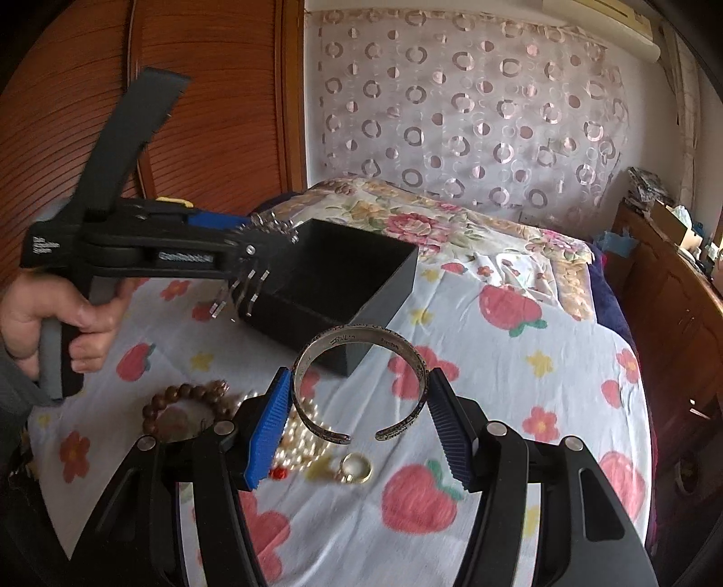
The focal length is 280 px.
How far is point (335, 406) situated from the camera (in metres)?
0.190

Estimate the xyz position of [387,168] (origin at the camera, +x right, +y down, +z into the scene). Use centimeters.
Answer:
(20.9, -102.5, 191.8)

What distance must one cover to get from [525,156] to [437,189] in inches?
27.90

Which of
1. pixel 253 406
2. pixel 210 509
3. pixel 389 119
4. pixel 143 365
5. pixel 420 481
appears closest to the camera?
pixel 210 509

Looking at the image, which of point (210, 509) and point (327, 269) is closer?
point (210, 509)

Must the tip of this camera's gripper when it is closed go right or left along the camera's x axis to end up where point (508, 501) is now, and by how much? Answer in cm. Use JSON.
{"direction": "right", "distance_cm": 3.3}

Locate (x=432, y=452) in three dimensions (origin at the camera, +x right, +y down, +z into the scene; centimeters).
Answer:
(4.8, 9.8, 16.2)

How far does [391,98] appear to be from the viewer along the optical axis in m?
1.564

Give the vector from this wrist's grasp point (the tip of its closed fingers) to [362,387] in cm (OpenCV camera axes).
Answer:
(0.1, 2.6, 7.4)

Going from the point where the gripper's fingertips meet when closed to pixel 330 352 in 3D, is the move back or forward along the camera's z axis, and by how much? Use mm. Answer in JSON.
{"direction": "forward", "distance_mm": 65}

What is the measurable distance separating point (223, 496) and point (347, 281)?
0.845 ft

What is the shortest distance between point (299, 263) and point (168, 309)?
0.545 ft

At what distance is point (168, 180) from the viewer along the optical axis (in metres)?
0.697

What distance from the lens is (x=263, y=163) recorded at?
42.70 inches

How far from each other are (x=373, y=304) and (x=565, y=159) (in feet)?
6.484

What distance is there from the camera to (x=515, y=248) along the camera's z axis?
0.951 meters

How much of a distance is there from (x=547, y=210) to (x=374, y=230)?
1.435 metres

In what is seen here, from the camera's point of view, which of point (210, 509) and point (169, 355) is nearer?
point (210, 509)

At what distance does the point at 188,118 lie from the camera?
2.148 ft

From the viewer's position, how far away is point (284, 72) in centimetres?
91.2

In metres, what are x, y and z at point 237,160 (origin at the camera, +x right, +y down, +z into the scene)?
(-0.500, -0.588, 0.948)

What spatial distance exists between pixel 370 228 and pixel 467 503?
95.6cm

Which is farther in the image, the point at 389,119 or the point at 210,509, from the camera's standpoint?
the point at 389,119

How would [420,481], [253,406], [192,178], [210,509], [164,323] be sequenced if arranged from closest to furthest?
[210,509], [253,406], [420,481], [164,323], [192,178]

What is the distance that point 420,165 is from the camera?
180.5 cm

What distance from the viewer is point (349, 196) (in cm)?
118.4

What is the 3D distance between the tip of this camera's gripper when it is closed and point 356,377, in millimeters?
83
